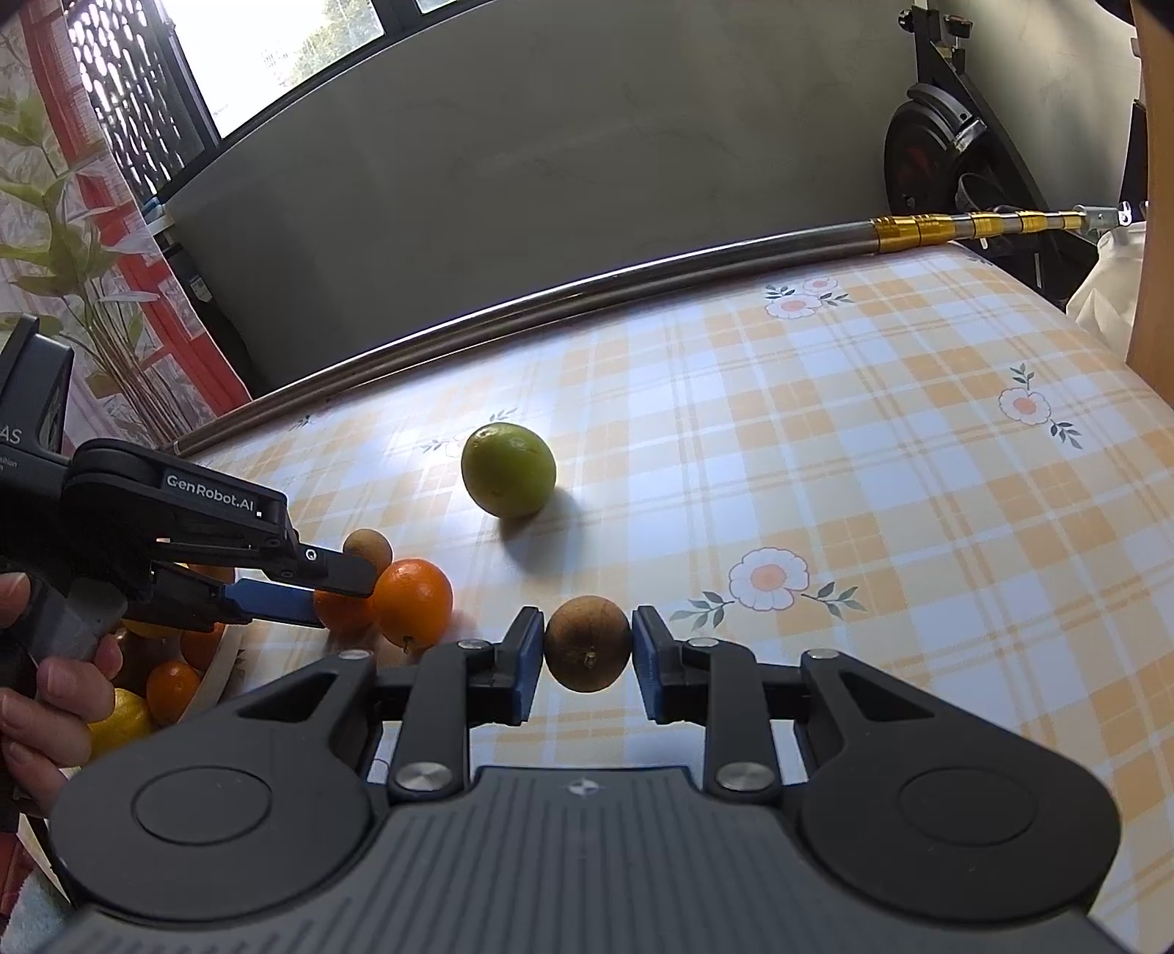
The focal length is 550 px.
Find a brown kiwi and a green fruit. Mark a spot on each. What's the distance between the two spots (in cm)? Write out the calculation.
Brown kiwi: at (588, 634), depth ≈ 12.3 cm
Green fruit: at (507, 465), depth ≈ 25.2 cm
Offset in the image plane ≈ 5.7 cm
Depth offset = 25.2 - 12.3 = 12.9 cm
Total distance = sqrt(offset in the image plane^2 + depth offset^2) = sqrt(5.7^2 + 12.9^2) = 14.1 cm
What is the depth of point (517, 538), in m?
0.27
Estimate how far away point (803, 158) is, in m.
1.12
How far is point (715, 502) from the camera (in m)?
0.24
